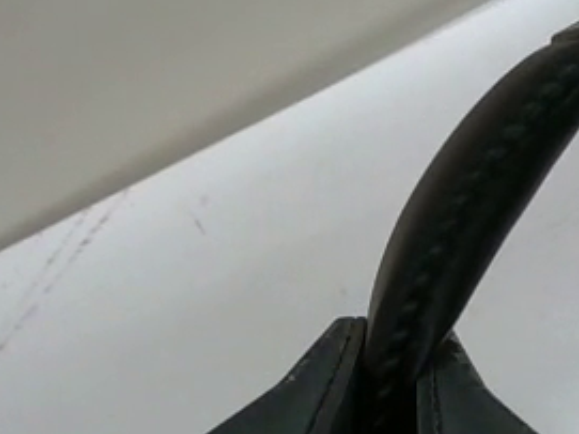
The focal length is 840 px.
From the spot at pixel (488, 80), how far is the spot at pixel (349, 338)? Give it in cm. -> Straight line: 53.7 cm.
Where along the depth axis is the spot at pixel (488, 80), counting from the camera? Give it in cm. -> I'd estimate 63.1 cm.
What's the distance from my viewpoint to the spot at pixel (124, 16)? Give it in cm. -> I'd say 59.0 cm.
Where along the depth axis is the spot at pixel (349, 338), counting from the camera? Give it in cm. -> Approximately 12.8 cm.
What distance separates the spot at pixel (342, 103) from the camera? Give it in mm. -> Around 669 mm.
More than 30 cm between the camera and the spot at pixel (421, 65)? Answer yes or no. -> Yes
